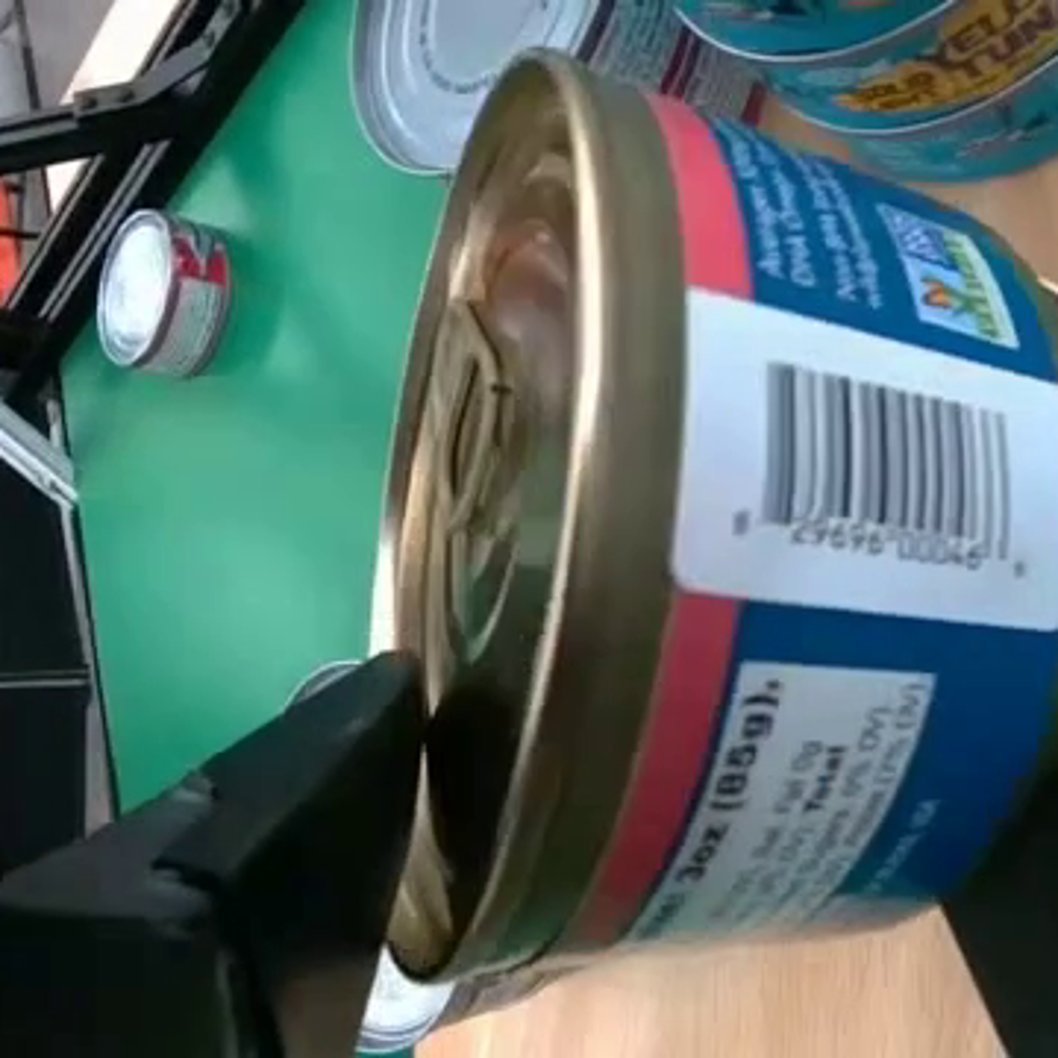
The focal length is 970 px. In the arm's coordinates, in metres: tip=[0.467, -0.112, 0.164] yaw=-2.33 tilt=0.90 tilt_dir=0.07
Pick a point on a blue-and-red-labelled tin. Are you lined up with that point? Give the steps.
Blue-and-red-labelled tin: at (739, 553)
Spot straight below the gripper: (657, 694)
Gap right in the image ≈ 0.034 m
Gap up in the image ≈ 0.008 m
Image right, in the arm's axes = (cos(yaw), sin(yaw)) = (cos(-2.33), sin(-2.33)) = (-0.688, -0.725)
Image up, in the arm's axes = (-sin(yaw), cos(yaw)) = (0.725, -0.688)
Move = gap right × image right + gap up × image up = 0.034 × (-0.688, -0.725) + 0.008 × (0.725, -0.688) = (-0.018, -0.030) m
Goal = tip + move = (0.467, -0.112) + (-0.018, -0.030) = (0.449, -0.142) m
Distance to move = √((-0.018)² + (-0.030)²) = 0.035 m
Lined up (within 0.02 m)? 0.035 ≥ 0.02, so no
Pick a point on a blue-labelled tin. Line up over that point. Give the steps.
Blue-labelled tin: at (883, 89)
Spot straight below the gripper: (657, 694)
Gap right in the image ≈ 0.008 m
Gap up in the image ≈ 0.104 m
Image right, in the arm's axes = (cos(yaw), sin(yaw)) = (cos(-2.33), sin(-2.33)) = (-0.688, -0.725)
Image up, in the arm's axes = (-sin(yaw), cos(yaw)) = (0.725, -0.688)
Move = gap right × image right + gap up × image up = 0.008 × (-0.688, -0.725) + 0.104 × (0.725, -0.688) = (0.070, -0.077) m
Goal = tip + move = (0.467, -0.112) + (0.070, -0.077) = (0.537, -0.189) m
Distance to move = √(0.070² + (-0.077)²) = 0.104 m
Lined up before moving (within 0.02 m)? 0.104 ≥ 0.02, so no
